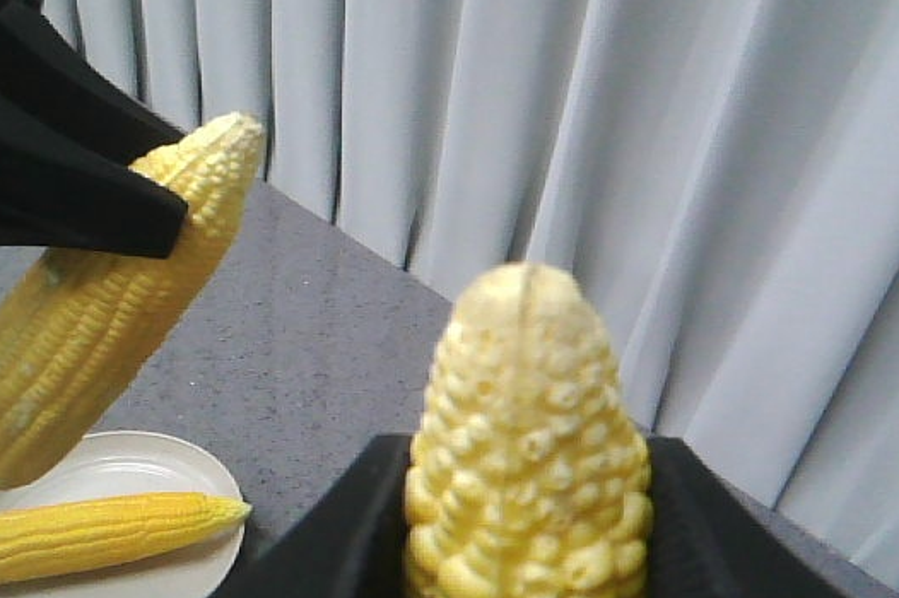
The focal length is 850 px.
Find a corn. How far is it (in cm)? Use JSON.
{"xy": [528, 511], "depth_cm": 9.8}
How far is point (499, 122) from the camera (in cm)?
78.6
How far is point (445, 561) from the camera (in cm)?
9.9
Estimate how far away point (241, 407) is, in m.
0.760
